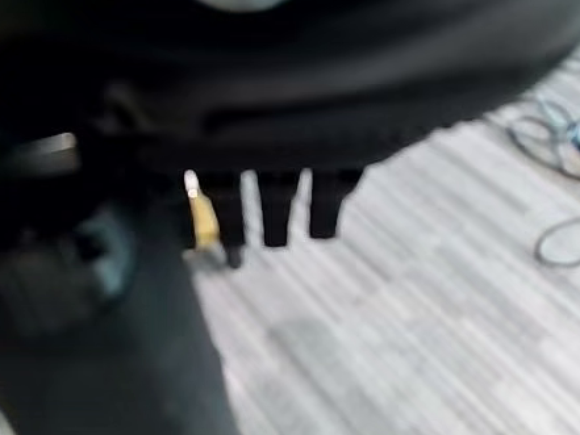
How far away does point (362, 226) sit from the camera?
68.6 cm

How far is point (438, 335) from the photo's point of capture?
1.920 ft

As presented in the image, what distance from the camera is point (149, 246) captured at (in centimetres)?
6.5

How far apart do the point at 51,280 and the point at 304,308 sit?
1.894ft

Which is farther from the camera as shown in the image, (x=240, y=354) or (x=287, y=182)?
(x=240, y=354)

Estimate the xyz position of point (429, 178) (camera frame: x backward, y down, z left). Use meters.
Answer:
(-0.735, -0.070, -0.250)

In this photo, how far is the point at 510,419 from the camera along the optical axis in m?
0.53

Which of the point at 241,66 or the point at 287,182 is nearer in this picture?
the point at 241,66

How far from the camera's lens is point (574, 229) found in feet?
2.21

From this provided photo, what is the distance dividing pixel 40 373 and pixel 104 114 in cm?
4.1

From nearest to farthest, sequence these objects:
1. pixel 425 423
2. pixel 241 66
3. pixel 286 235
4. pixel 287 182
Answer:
pixel 241 66
pixel 287 182
pixel 286 235
pixel 425 423

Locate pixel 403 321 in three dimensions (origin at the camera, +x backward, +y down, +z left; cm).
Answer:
(-59.8, 15.7, -17.0)

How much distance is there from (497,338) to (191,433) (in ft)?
2.01

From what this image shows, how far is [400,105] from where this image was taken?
0.06 m

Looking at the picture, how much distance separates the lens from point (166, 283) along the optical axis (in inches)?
2.71

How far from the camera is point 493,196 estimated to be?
71.1 cm

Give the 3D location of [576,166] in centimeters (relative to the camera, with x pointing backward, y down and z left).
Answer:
(-73.9, -8.9, -50.7)

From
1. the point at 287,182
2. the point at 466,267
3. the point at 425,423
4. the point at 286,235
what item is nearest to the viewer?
the point at 287,182

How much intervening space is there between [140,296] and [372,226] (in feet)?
2.12

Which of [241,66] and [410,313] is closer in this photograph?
[241,66]

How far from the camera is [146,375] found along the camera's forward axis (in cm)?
6.7

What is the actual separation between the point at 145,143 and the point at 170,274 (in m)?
0.02
